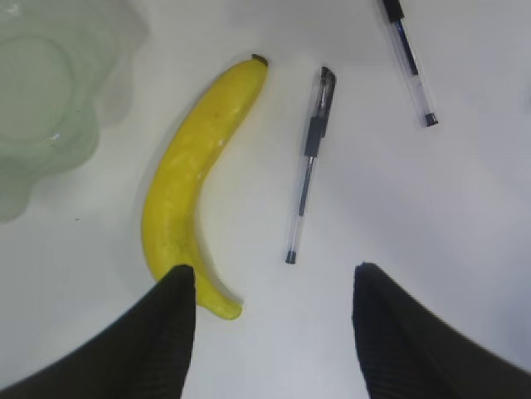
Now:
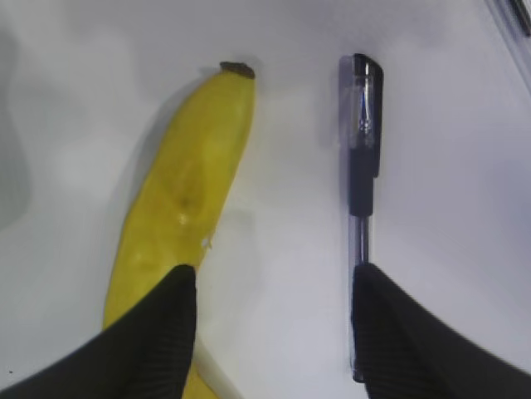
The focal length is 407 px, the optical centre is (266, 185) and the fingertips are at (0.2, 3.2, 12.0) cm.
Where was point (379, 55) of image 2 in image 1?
[336, 71]
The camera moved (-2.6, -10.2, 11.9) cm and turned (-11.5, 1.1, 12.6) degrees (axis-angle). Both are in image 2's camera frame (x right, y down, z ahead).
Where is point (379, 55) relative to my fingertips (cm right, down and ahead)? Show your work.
Match in image 1: (336, 71)
Lens distortion: small
Without the rotation = (336, 71) rotated by (11.5, -1.1, -12.6) degrees = (295, -36)
Disparity in y = -36 − 55 = -91 px
Pixels from centre = -36 − 185 = -221 px
Depth = (focal length × move down − pixels from centre × move ahead) / disparity = (407 × (-10.2) − (-221) × 11.9) / (-91) = (-4151.4 − (-2629.9)) / (-91) = -1521.5 / (-91) = 16.7 cm
Right of the camera = (x − centre x) × depth / focal length = (379 − 266) × 16.7 / 407 = 4.6 cm
Down from the camera = (y − centre y) × depth / focal length = (55 − 185) × 16.7 / 407 = -5.3 cm
From the fingertips = (right, down, depth) − fingertips = (4.6, -5.3, 16.7) − (0.2, 3.2, 12.0) = (4.4, -8.5, 4.7) cm
Is that point where the fingertips would close? no
